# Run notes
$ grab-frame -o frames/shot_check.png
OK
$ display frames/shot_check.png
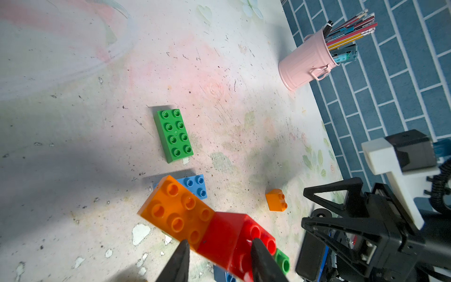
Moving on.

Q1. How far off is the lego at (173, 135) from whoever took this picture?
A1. Roughly 8.1 inches.

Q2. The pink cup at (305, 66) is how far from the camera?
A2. Roughly 15.5 inches.

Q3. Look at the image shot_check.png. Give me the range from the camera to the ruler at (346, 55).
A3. Roughly 14.9 inches.

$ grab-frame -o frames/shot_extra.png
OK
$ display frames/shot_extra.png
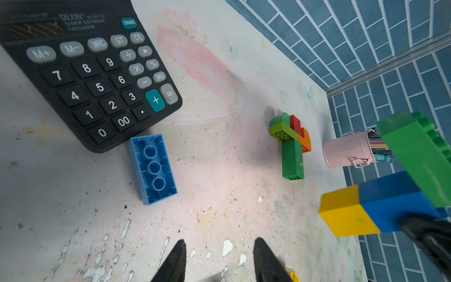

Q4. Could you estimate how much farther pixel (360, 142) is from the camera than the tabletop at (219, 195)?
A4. Roughly 8.7 inches.

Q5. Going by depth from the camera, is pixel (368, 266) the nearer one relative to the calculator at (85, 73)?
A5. No.

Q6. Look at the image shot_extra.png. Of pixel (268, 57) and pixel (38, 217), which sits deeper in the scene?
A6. Pixel (268, 57).

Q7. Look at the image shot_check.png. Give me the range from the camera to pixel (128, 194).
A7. Roughly 7.2 inches.

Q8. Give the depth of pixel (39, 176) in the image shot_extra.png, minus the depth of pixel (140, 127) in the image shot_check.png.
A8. -3.1 inches.

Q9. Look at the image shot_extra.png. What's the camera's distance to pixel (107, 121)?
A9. Roughly 5.9 inches.

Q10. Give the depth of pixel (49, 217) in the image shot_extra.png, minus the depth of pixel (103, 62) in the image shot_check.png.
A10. -2.8 inches.

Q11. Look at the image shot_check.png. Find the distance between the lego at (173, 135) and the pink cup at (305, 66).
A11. Roughly 14.9 inches.

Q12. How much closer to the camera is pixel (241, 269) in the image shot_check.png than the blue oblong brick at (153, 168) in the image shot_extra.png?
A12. 3.2 inches.

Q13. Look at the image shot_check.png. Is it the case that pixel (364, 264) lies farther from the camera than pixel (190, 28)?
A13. No.

